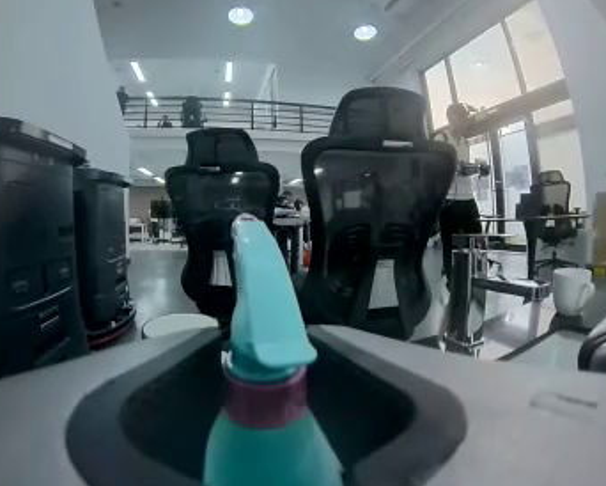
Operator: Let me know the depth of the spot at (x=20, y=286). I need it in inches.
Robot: I'd estimate 20.3 in.
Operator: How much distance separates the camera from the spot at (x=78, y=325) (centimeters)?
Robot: Approximately 82.9 cm.
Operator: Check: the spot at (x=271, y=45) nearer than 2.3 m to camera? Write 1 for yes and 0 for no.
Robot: 0
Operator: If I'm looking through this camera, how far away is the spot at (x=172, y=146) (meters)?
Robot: It's about 4.902 m away.
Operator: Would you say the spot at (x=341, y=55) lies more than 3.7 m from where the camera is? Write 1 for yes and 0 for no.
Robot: 1
